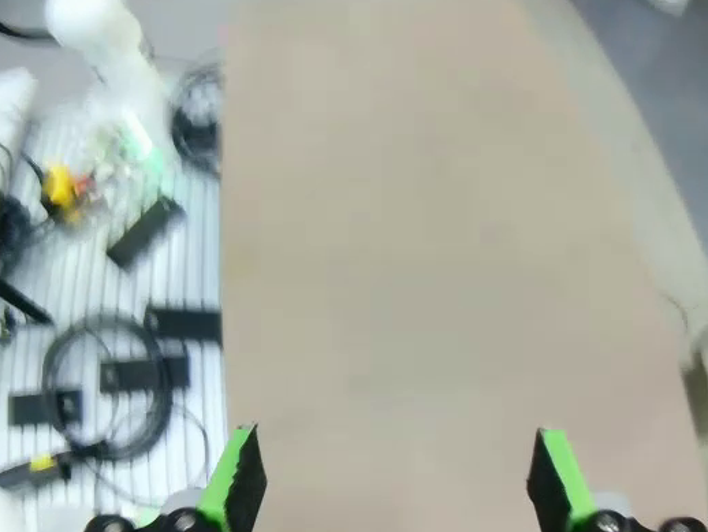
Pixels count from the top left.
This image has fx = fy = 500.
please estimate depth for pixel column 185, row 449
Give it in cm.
It's about 65.7cm away.
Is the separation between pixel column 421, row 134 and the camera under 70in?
Yes
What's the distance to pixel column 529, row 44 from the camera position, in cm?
The camera is 84.2cm from pixel column 529, row 44.
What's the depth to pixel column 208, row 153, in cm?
Roughly 86.2cm from the viewpoint.
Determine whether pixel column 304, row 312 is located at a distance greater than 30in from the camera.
No
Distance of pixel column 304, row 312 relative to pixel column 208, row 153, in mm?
approx 422mm
